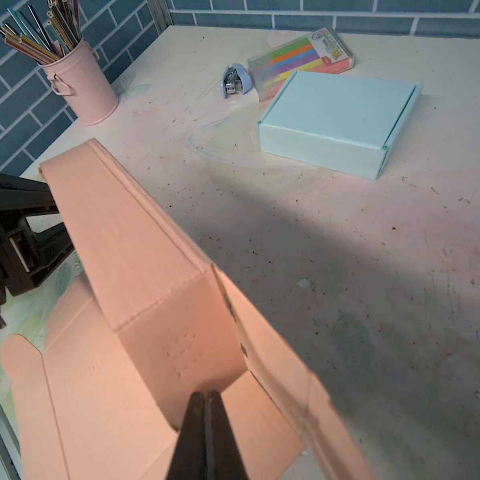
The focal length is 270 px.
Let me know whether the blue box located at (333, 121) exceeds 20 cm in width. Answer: no
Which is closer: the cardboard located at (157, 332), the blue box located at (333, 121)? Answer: cardboard
